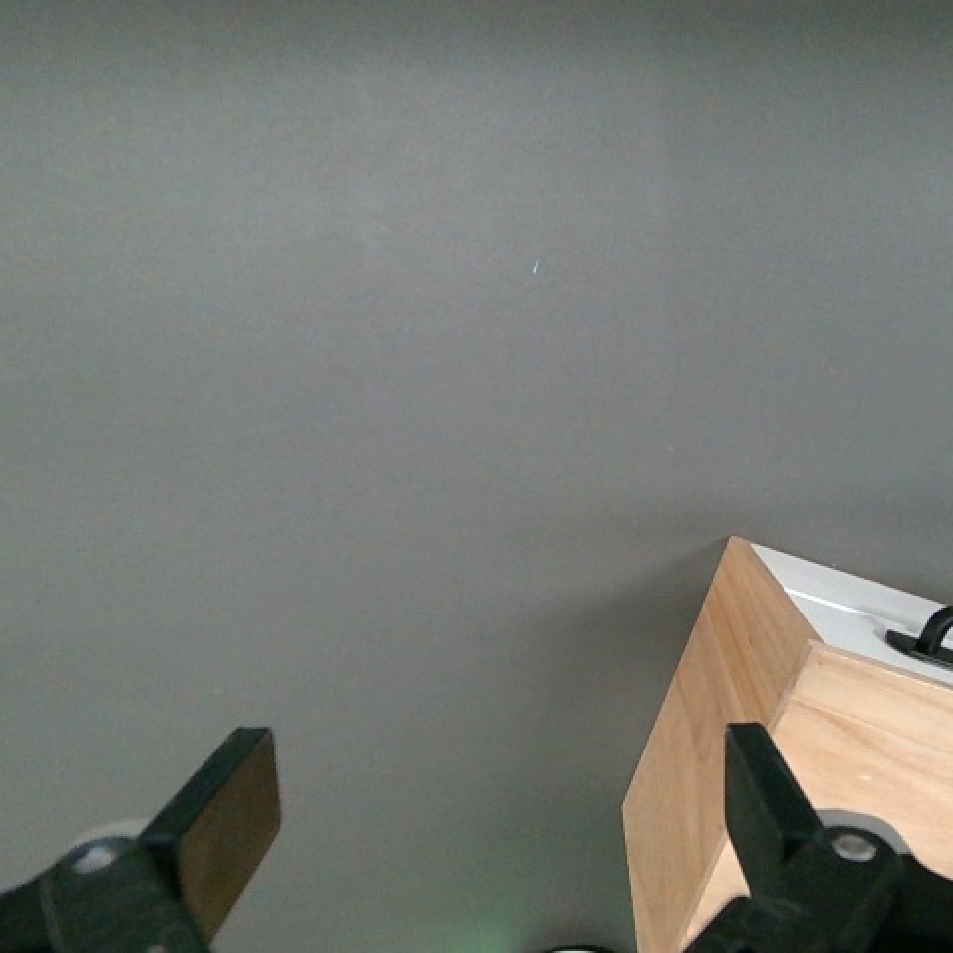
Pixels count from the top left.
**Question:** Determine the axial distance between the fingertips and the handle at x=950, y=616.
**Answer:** Roughly 11.2 in

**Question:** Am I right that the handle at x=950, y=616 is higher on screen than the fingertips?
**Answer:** Yes

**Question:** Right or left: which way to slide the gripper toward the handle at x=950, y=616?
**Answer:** Right

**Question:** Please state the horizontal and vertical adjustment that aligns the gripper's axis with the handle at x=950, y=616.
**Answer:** Right 9.6 in, then down 1.6 in

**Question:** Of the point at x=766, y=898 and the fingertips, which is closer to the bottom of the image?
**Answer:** The point at x=766, y=898

